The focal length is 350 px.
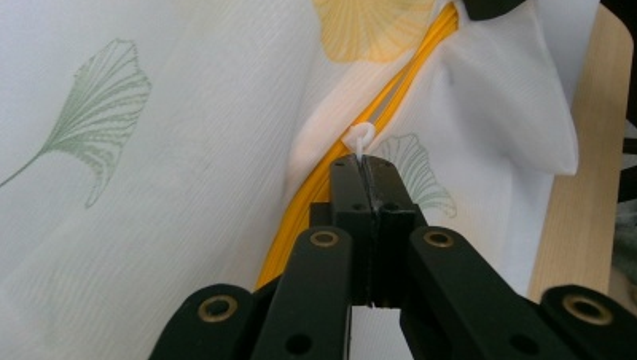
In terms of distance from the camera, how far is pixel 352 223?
0.271ft

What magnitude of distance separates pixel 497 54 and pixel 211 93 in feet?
0.468

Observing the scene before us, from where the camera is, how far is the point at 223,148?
0.128 m

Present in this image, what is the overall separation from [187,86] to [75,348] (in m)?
0.091

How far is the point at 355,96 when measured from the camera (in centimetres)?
13.9

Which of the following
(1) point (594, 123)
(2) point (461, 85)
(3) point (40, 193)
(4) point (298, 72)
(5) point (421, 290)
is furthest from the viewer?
(1) point (594, 123)

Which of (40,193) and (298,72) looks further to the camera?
(298,72)

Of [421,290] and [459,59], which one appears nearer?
[421,290]

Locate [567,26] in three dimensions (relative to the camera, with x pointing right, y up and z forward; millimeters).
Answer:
(177, 109, 240)

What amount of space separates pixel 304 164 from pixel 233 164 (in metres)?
0.027

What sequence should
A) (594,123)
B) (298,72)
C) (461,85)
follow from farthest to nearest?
(594,123)
(461,85)
(298,72)

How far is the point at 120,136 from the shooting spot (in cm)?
11.8

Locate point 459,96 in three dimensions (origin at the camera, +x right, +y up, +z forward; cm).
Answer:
(7.1, 4.2, 17.3)

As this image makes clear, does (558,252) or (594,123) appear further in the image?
(594,123)

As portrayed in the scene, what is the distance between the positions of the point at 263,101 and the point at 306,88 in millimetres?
18

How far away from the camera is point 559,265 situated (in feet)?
0.612

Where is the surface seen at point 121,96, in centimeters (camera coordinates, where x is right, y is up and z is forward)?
(-6.9, 3.0, 12.3)

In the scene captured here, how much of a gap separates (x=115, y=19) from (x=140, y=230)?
0.082 metres

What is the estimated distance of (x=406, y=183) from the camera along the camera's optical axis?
0.474 ft

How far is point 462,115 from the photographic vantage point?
0.170 metres

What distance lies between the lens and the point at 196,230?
0.117m

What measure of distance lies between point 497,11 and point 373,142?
0.109 m

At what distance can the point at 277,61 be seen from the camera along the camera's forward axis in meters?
0.145
